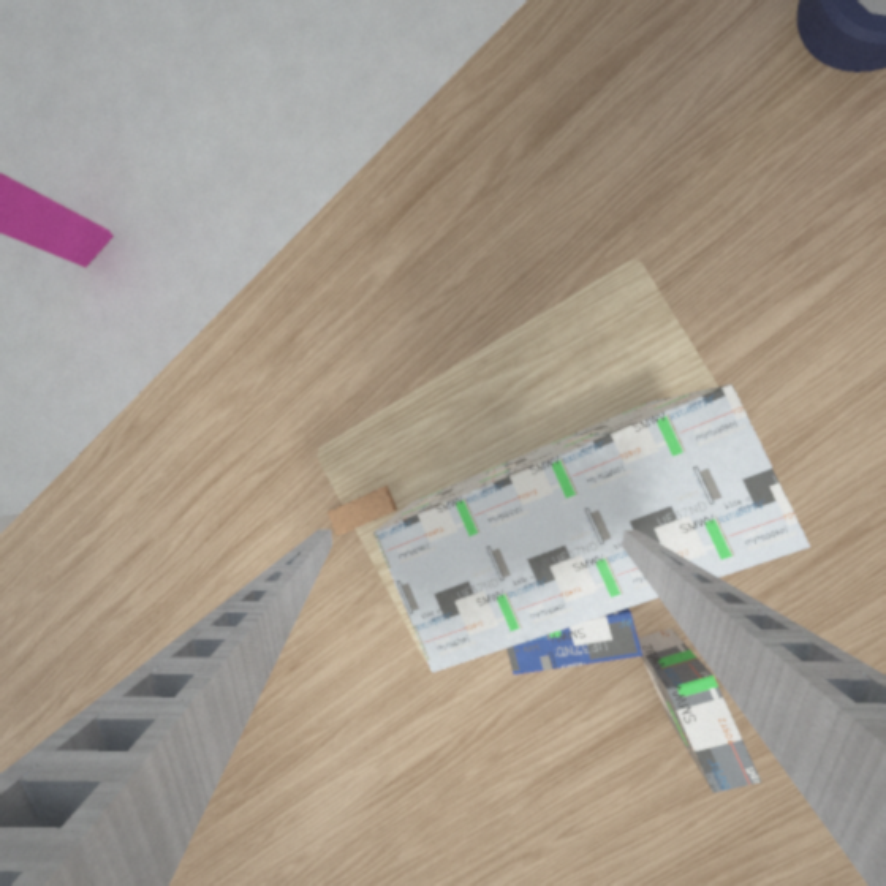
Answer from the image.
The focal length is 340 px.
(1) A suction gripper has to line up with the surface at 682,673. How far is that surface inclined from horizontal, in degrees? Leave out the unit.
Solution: 90
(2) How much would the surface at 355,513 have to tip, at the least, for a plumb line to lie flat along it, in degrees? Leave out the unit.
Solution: 90
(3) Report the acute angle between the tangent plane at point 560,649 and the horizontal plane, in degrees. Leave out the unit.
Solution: 0
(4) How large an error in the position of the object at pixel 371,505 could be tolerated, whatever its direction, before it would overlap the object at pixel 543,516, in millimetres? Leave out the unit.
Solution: 15
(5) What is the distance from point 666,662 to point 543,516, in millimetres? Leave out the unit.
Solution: 155
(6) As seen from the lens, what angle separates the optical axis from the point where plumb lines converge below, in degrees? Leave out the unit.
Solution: 9
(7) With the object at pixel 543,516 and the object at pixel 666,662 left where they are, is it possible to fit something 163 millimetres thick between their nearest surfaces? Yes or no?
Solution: no
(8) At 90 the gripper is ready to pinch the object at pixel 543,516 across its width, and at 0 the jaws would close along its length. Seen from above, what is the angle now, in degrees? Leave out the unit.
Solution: 24
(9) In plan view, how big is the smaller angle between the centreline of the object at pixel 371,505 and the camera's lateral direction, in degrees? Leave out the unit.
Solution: 24
